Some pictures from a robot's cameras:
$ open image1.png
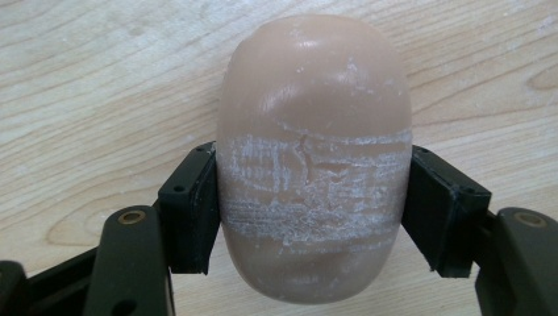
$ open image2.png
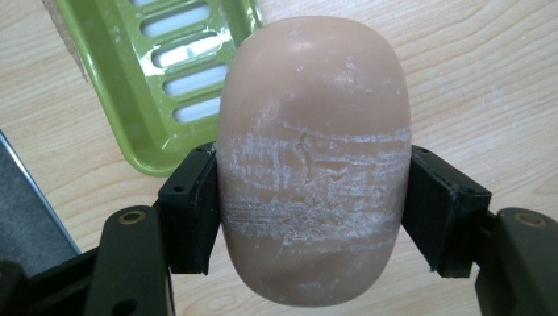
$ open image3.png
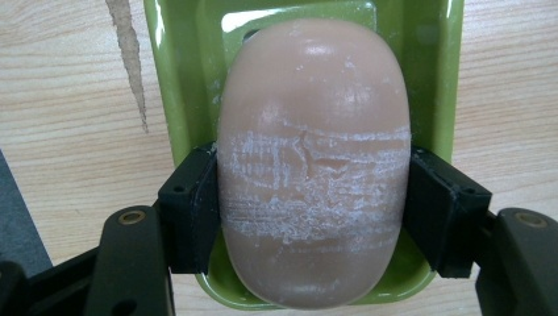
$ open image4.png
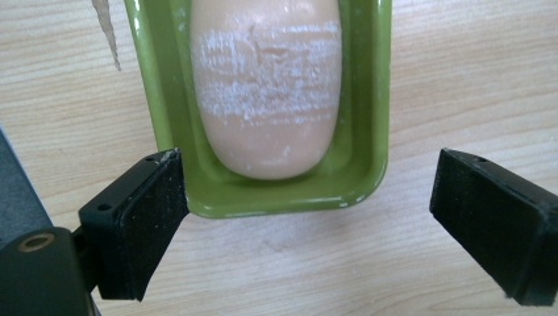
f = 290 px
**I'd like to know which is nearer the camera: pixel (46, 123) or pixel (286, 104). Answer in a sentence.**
Pixel (286, 104) is nearer.

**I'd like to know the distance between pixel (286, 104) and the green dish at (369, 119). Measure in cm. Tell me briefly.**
Roughly 3.5 cm in a straight line.

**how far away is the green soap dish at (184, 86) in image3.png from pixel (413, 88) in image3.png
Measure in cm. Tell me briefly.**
~7.9 cm

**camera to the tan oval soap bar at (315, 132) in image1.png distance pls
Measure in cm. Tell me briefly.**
Approximately 6.3 cm.

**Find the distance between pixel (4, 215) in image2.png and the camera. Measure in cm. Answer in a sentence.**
It's about 94.6 cm away.

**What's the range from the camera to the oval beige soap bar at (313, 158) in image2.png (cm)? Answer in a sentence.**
It's about 6.4 cm away.

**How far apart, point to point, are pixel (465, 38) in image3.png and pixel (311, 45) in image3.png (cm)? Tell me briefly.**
8.9 cm

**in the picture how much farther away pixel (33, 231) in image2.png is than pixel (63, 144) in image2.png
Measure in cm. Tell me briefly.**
Something like 76.8 cm.

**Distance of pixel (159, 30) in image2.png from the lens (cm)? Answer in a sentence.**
It's roughly 16.6 cm from the lens.

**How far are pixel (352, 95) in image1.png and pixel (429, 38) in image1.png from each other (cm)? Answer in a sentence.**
It's about 6.7 cm.

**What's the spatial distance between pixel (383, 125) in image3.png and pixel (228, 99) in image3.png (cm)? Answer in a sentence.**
I'd say 3.8 cm.

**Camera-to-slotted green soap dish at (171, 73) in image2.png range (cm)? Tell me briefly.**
17.2 cm from the camera.

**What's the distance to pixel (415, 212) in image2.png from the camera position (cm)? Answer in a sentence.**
The depth is 7.8 cm.

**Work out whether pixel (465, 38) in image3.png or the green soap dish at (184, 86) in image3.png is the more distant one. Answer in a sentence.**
That's pixel (465, 38) in image3.png.

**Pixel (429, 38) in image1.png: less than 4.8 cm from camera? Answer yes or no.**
no

